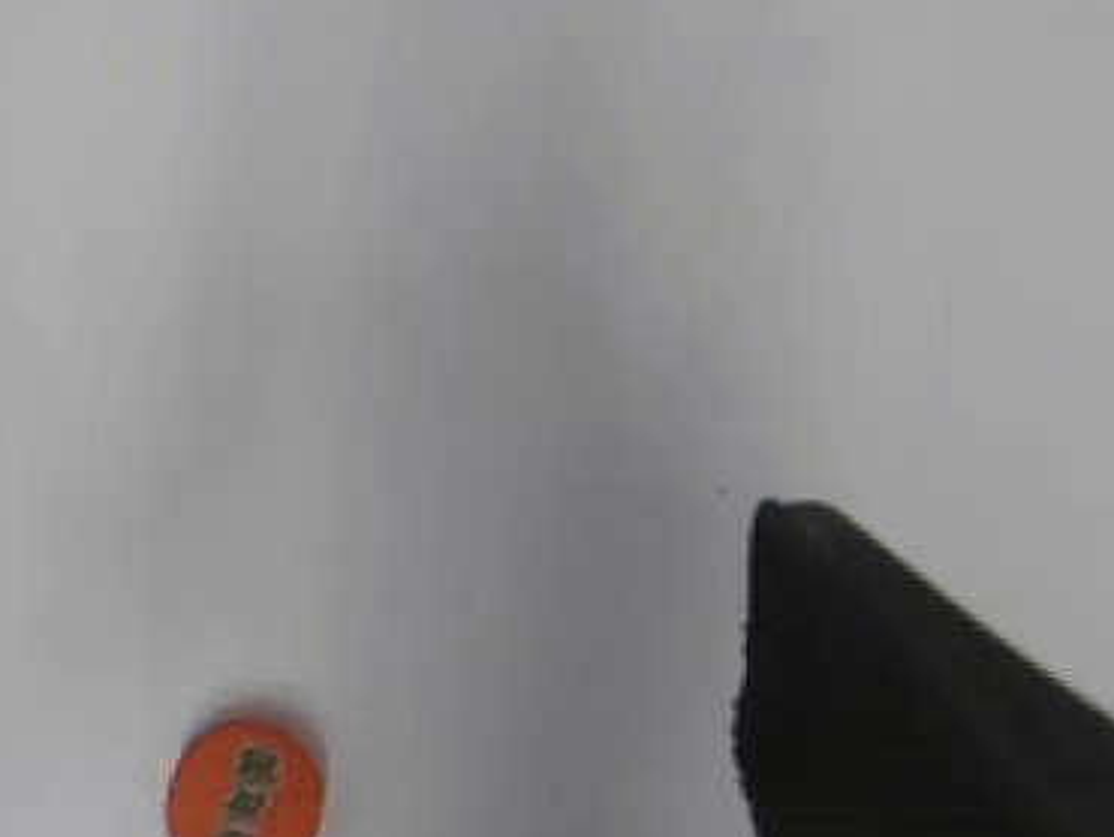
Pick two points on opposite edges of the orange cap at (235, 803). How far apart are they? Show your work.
Physical span ~ 2.6 cm
Edges: (170, 803), (320, 803)
Span in the image = 320 - 170 = 150 px
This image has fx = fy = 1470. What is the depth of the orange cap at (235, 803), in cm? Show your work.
Depth = focal length * physical span / span in the image = 1470 * 2.6 / 150 = 25.5 cm
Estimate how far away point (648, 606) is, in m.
0.272
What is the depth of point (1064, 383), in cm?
28.4
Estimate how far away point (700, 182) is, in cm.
28.8
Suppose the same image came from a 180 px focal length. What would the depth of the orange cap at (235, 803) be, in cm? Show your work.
Depth = focal length * physical span / span in the image = 180 * 2.6 / 150 = 3.1 cm
